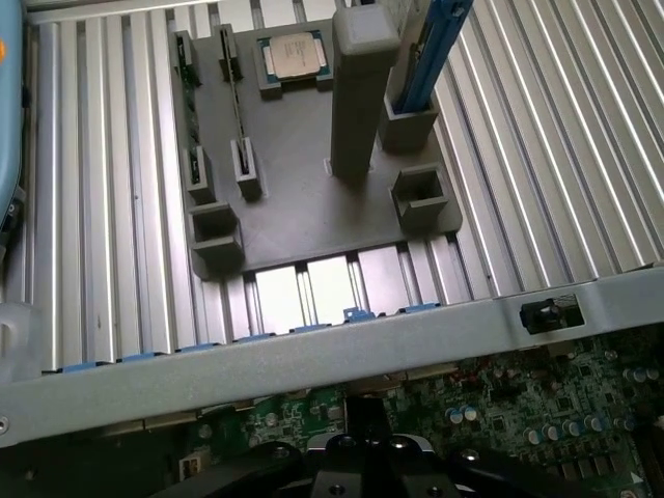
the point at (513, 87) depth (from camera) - 36.2 cm.
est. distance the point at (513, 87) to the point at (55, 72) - 40.8 cm.
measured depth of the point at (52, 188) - 32.5 cm.
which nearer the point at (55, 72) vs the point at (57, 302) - The point at (57, 302).
